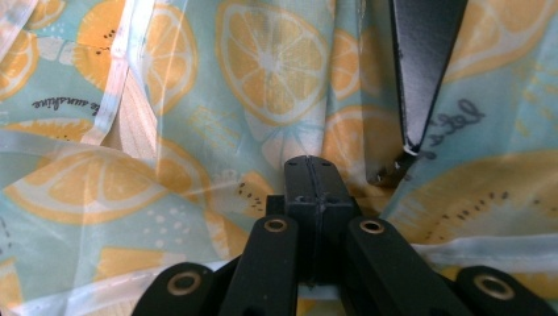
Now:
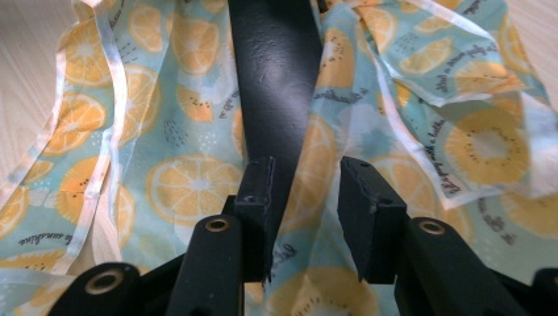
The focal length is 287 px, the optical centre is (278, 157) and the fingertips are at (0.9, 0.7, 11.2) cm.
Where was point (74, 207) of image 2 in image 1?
[99, 68]
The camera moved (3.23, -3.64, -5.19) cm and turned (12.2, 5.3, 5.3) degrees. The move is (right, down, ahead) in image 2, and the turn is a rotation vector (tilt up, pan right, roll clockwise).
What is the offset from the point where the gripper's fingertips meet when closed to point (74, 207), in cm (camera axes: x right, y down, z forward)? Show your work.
Same point in image 1: (99, 68)
Lens distortion: small
Corrected for the turn = (99, 68) rotated by (-12.2, -5.3, -5.3) degrees = (62, 146)
Shift in y = 146 - 207 = -61 px
Pixels from centre = 146 - 157 = -11 px
Depth = (focal length * move down - pixels from centre * move ahead) / shift = (287 * (-3.64) - (-11) * (-5.19)) / (-61) = (-1044.68 - 57.09) / (-61) = -1101.77 / (-61) = 18.1 cm
Right of the camera: about -13.1 cm
Down from the camera: about 3.1 cm
From the fingertips = (right, down, depth) - fingertips = (-13.1, 3.1, 18.1) - (0.9, 0.7, 11.2) = (-14.0, 2.4, 6.9) cm
Between the fingers? no
